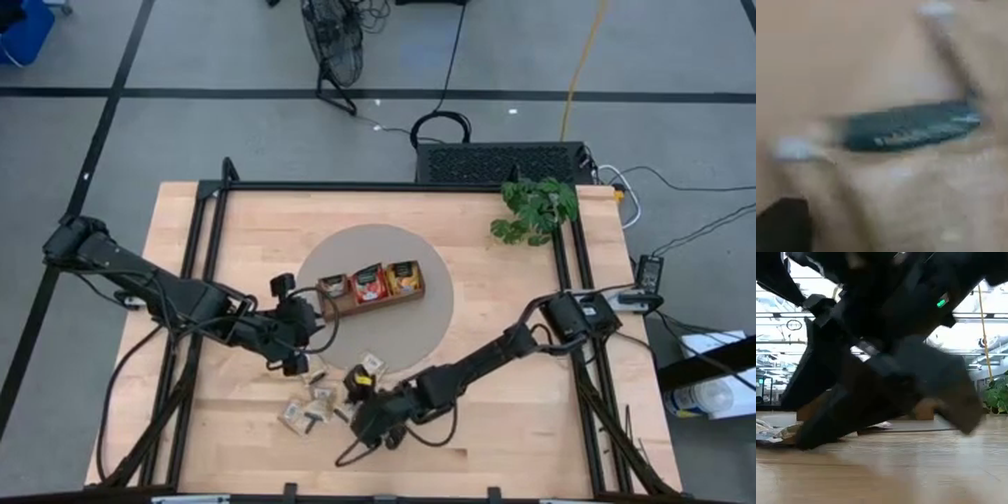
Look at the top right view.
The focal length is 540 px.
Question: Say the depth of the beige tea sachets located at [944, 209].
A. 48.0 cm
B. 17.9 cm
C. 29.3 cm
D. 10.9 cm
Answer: D.

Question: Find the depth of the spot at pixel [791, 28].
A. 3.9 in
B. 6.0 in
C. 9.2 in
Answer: A.

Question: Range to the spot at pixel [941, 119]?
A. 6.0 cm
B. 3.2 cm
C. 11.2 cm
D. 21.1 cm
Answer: C.

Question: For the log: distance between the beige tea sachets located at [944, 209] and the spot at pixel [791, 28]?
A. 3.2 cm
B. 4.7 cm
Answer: B.

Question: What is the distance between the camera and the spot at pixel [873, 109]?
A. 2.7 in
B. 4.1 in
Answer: B.

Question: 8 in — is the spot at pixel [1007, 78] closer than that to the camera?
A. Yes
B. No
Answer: A.

